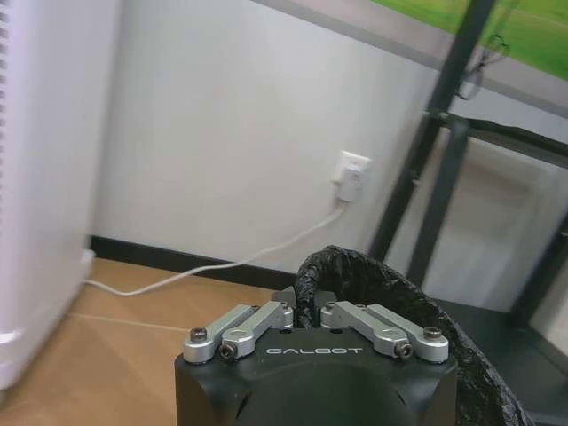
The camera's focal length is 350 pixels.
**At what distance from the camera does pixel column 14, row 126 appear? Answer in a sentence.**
The camera is separated from pixel column 14, row 126 by 0.357 meters.

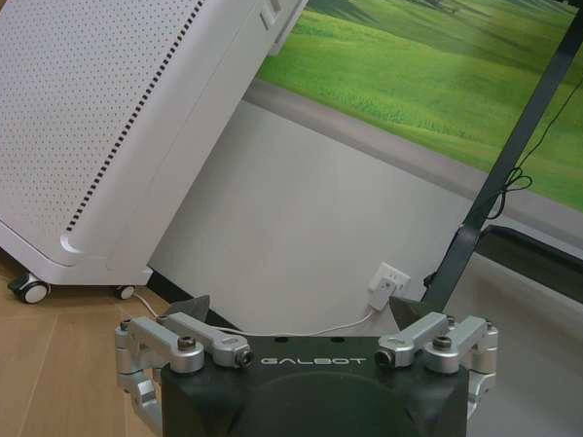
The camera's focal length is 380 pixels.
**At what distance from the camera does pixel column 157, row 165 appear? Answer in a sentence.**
The camera is separated from pixel column 157, row 165 by 0.854 meters.

